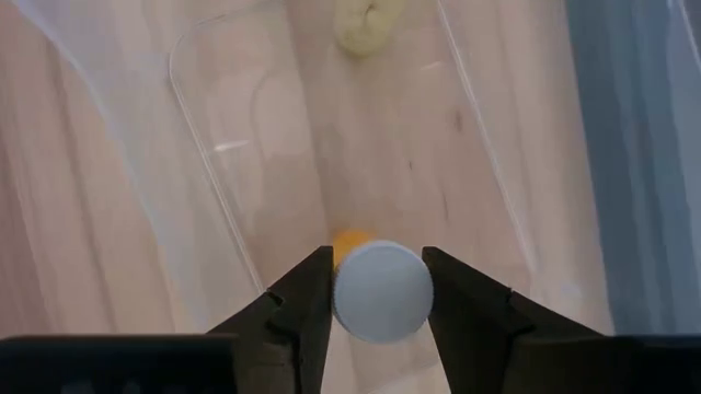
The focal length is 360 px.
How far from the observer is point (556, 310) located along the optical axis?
0.168 m

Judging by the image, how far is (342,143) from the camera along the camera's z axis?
0.153 m

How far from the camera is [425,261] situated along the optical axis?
10.1cm

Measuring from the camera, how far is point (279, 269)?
15.0cm

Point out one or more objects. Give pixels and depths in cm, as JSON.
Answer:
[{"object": "white-capped bottle", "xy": [381, 290], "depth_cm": 9.0}]

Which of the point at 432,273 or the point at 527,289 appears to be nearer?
the point at 432,273

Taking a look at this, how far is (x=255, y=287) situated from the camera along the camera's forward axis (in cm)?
14.9

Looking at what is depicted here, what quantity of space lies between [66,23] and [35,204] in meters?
0.072

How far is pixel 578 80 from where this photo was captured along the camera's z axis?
16.7 centimetres

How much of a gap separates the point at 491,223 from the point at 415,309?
89mm

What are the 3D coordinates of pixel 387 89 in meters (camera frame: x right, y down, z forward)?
(0.017, -0.048, 0.155)

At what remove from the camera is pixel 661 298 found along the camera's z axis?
0.174 meters

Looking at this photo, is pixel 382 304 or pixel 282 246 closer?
pixel 382 304

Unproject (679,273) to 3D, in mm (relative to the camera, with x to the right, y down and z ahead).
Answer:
(167, 38, 177)

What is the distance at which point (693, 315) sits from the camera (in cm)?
17.9

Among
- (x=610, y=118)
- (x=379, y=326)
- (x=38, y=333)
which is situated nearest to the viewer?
(x=379, y=326)

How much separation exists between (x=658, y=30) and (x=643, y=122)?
1.79 inches

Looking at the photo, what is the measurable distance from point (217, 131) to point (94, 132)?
4.7 cm
